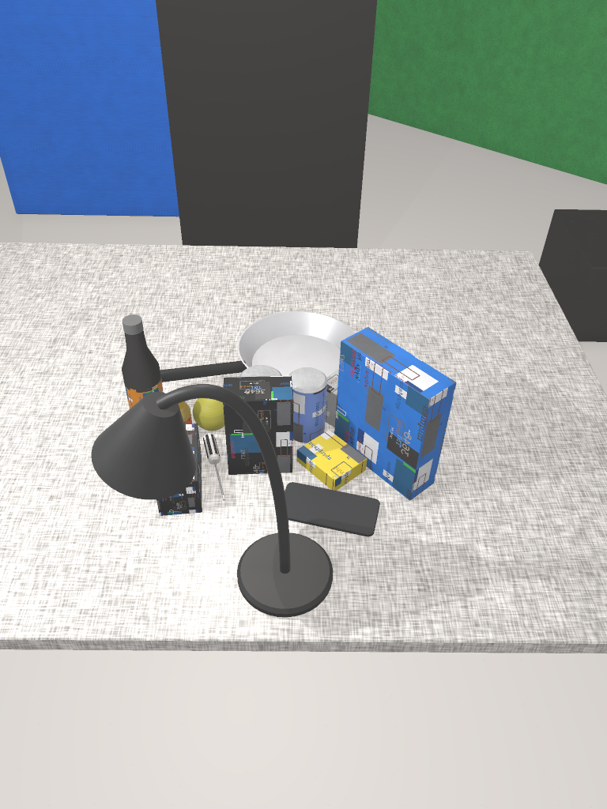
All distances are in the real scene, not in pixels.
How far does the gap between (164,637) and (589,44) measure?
3.51 meters

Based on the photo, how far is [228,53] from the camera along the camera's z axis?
2.19 meters

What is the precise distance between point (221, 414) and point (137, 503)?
0.20 metres

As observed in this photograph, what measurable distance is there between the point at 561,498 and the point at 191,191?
1892 millimetres

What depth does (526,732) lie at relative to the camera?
142.2 centimetres

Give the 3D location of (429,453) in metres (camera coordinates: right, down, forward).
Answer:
(0.192, 0.075, 1.026)

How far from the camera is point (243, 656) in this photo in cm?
153.6

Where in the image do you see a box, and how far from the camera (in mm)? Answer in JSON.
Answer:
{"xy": [273, 415], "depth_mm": 1024}

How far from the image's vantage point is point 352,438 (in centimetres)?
112.2

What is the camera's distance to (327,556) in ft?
3.19

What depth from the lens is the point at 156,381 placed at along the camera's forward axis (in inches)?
43.04

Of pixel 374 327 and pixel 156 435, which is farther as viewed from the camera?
pixel 374 327

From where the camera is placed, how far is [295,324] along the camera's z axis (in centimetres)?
139.2

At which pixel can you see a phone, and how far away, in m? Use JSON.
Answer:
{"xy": [331, 509], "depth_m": 1.046}

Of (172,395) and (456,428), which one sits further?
(456,428)

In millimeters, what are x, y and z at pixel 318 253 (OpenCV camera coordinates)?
(36, -374, 1661)

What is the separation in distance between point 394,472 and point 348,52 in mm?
1676

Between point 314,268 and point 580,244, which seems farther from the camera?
point 580,244

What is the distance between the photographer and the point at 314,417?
1123 millimetres
